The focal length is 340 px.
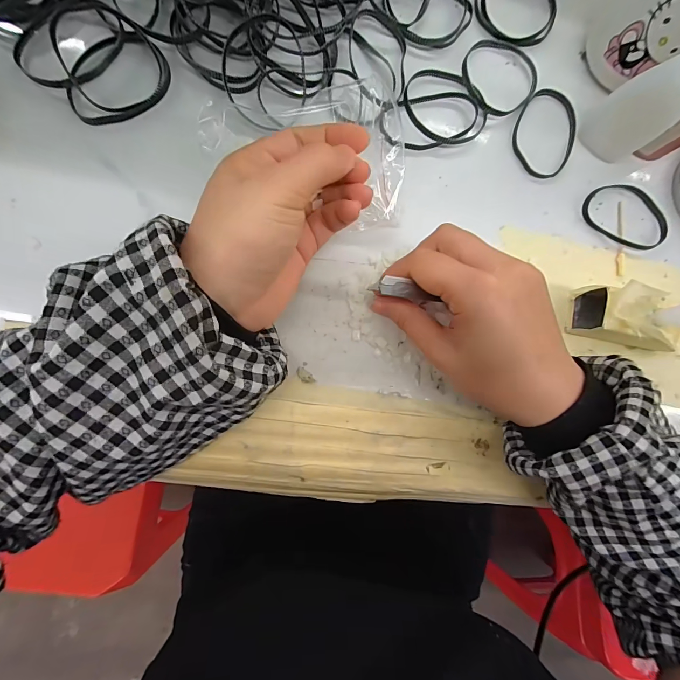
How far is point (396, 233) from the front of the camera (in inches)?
9.28

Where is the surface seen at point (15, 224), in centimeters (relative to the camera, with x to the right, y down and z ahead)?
(-20.0, -7.1, 20.6)

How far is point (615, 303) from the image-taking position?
8.61 inches

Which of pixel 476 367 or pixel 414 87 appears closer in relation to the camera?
pixel 476 367

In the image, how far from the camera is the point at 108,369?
13.9 cm

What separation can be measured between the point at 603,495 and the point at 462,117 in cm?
26.9

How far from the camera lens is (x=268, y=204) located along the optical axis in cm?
14.5

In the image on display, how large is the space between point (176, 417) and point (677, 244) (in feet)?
1.228

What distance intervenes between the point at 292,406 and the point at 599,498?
0.620 feet

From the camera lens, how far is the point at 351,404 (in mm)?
225

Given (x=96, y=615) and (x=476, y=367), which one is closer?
(x=476, y=367)

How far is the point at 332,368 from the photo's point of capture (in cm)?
22.9

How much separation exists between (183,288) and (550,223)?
0.262 metres

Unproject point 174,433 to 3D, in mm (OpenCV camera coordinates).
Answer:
(-79, 45, 161)

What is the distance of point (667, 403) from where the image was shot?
26.6 centimetres

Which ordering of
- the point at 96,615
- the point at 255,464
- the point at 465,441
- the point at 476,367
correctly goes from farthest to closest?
the point at 96,615, the point at 465,441, the point at 255,464, the point at 476,367

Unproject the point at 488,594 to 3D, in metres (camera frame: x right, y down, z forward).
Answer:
(0.342, 0.585, 0.771)

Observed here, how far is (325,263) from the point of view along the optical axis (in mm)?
232

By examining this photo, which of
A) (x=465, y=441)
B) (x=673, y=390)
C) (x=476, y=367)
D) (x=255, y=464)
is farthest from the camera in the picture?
(x=673, y=390)

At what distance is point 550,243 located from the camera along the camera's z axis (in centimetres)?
25.3

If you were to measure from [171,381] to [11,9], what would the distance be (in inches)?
10.19

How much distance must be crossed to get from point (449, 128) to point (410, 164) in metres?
0.042
